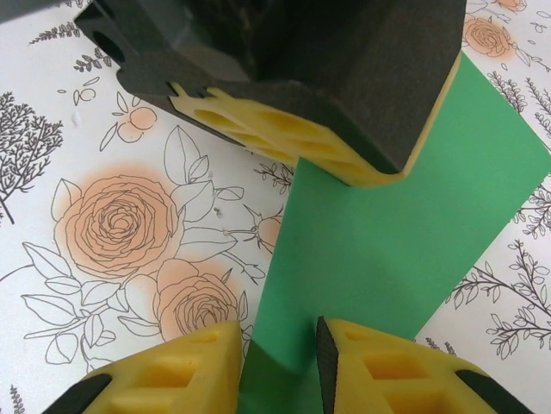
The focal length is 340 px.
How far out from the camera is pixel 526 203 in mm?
145

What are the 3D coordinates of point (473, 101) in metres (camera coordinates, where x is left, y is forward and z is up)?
(-0.077, 0.131, 0.041)

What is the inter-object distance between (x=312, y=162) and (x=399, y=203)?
0.133 ft

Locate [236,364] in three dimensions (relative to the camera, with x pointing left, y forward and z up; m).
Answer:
(0.010, 0.084, -0.039)

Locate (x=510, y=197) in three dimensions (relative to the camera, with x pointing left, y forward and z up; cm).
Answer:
(-9.4, 13.5, 0.4)

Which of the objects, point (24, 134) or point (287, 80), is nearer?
point (287, 80)

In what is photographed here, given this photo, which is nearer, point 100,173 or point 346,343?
point 346,343

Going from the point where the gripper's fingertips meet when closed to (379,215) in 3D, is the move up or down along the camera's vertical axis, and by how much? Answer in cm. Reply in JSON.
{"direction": "up", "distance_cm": 3.3}

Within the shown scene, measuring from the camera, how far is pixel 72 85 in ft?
0.442

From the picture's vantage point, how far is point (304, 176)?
9.6 centimetres

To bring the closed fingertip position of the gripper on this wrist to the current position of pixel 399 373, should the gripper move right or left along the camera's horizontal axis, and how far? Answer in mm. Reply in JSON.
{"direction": "right", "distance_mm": 25}

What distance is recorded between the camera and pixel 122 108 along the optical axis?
0.134m

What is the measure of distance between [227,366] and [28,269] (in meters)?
0.082

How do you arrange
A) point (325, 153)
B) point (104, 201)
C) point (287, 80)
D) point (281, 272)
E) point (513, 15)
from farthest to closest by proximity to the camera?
point (513, 15) > point (104, 201) > point (281, 272) > point (325, 153) > point (287, 80)

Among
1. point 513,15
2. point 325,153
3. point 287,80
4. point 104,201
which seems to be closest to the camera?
point 287,80

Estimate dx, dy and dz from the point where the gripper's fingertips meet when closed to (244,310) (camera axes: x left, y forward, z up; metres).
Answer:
(0.012, 0.021, 0.001)

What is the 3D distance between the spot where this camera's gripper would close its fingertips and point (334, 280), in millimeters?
24

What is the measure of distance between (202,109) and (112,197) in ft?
0.226

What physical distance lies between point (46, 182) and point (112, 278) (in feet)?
0.143

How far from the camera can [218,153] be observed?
133mm

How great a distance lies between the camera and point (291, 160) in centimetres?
9.8

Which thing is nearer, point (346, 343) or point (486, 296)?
point (346, 343)

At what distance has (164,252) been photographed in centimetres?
11.7

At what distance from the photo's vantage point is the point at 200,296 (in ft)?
0.372

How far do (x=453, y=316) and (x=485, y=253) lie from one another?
3.1 cm

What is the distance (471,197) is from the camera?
12.7 centimetres

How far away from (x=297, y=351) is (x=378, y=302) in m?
0.031
